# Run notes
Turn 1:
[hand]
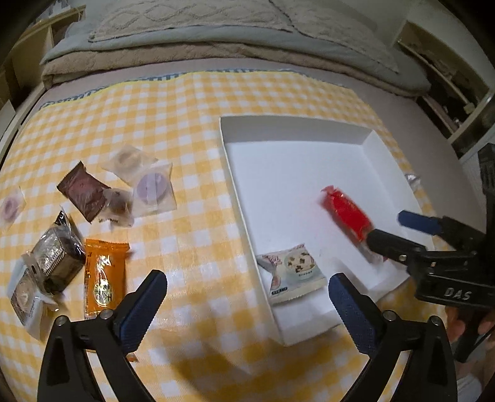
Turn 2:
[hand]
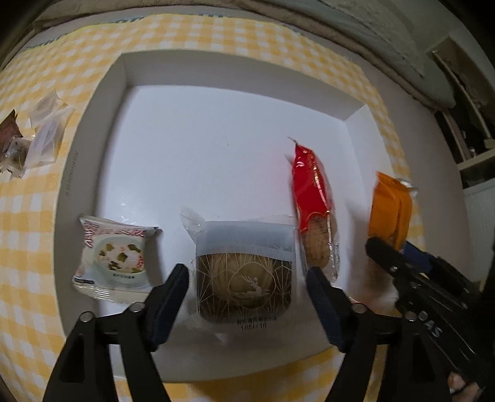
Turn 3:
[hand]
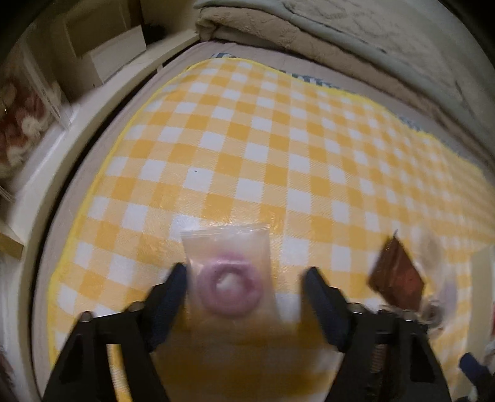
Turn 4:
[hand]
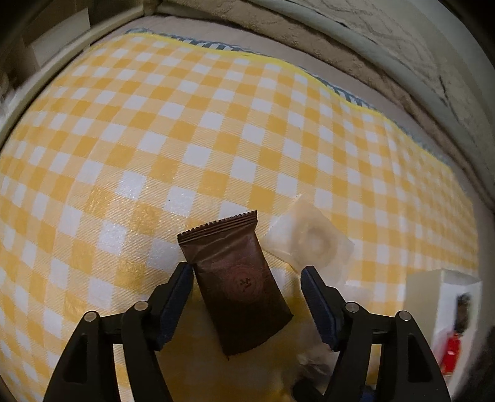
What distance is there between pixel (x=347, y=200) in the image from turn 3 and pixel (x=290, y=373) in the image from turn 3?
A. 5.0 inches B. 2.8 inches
A
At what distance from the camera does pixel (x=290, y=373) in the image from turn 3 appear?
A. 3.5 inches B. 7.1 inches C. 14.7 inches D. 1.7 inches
A
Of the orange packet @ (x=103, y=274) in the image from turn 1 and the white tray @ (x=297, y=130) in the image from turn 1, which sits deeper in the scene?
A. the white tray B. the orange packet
A
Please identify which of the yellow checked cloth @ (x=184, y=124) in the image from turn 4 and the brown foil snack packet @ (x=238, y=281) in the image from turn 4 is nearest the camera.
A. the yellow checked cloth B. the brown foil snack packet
B
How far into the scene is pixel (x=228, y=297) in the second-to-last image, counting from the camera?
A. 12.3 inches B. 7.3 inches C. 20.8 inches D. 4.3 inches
D
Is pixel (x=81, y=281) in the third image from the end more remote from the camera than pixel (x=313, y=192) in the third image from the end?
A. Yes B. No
B
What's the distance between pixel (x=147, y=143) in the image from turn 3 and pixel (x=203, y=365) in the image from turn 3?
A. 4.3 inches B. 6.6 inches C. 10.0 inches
B
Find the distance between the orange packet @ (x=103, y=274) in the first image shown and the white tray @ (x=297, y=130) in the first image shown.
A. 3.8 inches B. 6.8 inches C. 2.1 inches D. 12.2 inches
D
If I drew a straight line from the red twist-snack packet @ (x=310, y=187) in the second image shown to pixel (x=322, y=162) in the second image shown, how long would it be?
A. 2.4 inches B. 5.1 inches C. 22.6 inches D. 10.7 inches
A
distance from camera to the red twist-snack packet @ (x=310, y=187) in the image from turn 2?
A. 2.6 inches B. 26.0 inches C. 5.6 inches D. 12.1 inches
C
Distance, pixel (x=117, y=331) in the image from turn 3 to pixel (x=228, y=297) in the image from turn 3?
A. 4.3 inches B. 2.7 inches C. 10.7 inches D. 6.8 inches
B
